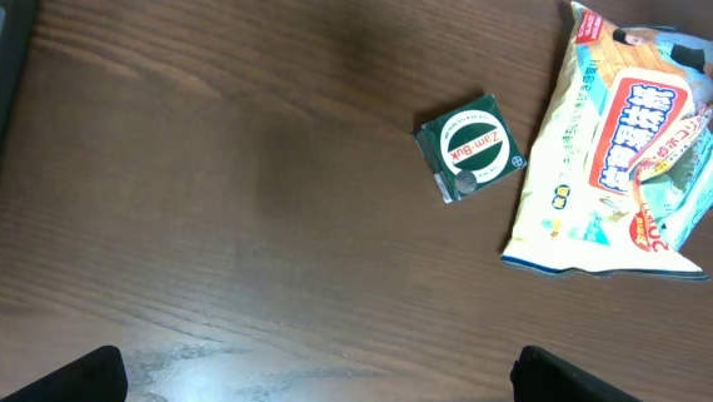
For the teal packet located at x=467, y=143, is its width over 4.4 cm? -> Yes
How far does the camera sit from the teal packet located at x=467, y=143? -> It's 30.4 cm away.
